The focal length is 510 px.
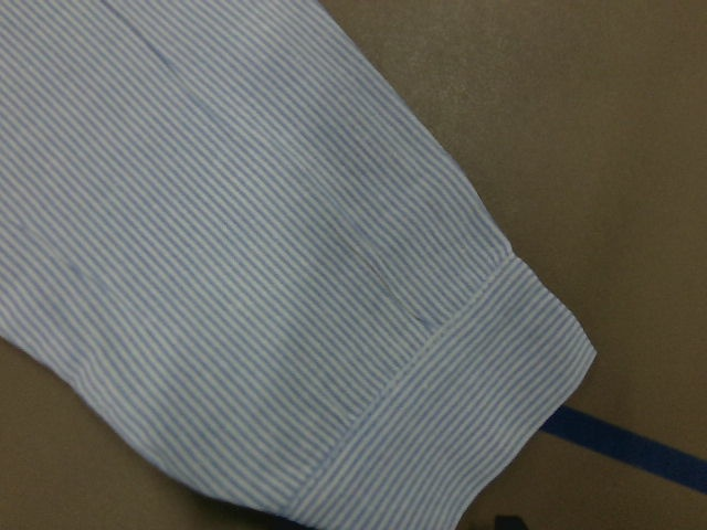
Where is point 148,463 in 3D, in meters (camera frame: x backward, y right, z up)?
(-0.152, -0.061, -0.059)

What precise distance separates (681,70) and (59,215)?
0.22 m

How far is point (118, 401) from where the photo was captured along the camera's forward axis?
5.98 inches

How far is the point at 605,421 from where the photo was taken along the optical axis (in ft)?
0.54

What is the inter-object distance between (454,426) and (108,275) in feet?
0.38

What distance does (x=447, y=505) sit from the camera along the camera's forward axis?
157mm

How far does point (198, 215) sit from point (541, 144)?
0.12 metres

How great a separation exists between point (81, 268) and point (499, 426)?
13.9cm

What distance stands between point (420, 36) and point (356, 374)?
11.6cm

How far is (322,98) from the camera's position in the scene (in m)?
0.17

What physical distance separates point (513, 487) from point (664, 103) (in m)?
0.14

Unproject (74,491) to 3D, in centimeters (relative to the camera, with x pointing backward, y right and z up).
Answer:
(-14.9, -8.2, -6.7)

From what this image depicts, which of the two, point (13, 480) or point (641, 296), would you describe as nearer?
point (13, 480)

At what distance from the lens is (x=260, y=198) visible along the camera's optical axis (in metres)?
0.16

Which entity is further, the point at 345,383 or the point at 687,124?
the point at 687,124

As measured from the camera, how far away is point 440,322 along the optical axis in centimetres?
16.5

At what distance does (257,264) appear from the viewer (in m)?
0.16

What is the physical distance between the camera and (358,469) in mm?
155

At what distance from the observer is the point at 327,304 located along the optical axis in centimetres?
16.1

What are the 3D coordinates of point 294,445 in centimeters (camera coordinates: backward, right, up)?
(-15.4, -1.8, -5.5)

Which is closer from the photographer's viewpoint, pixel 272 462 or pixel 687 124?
pixel 272 462
